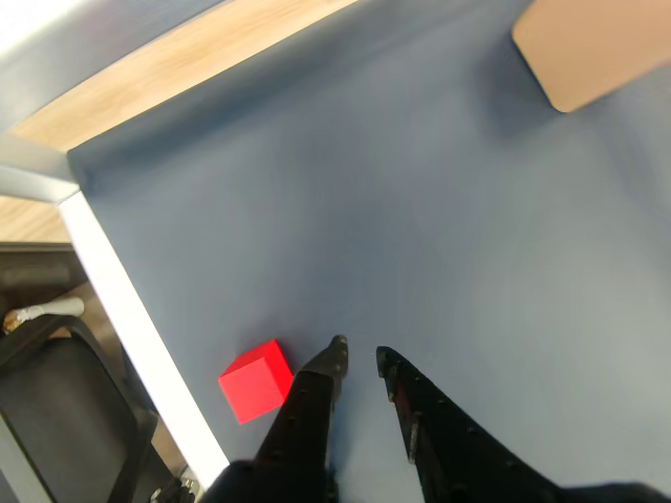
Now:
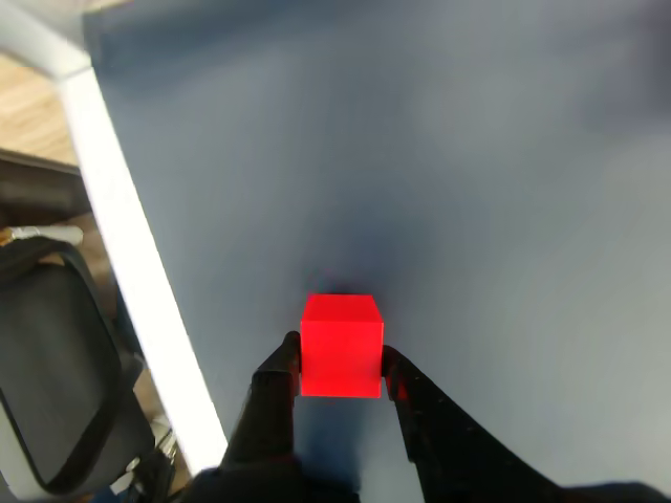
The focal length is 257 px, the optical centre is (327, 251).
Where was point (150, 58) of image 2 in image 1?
[123, 177]
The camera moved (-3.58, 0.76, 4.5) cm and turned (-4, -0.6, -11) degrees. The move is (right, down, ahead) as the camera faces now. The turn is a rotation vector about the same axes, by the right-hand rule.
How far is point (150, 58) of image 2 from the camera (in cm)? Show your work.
Same point in image 1: (123, 177)
Lens distortion: small
Without the rotation = (123, 177) rotated by (4, 0.6, 11) degrees = (142, 119)
Disparity in y = 119 - 58 = 61 px
Pixels from centre = 119 - 251 = -132 px
Depth = (focal length * move down - pixels from centre * move ahead) / disparity = (257 * 0.76 - (-132) * 4.5) / 61 = (195.32 - (-594)) / 61 = 789.32 / 61 = 12.9 cm
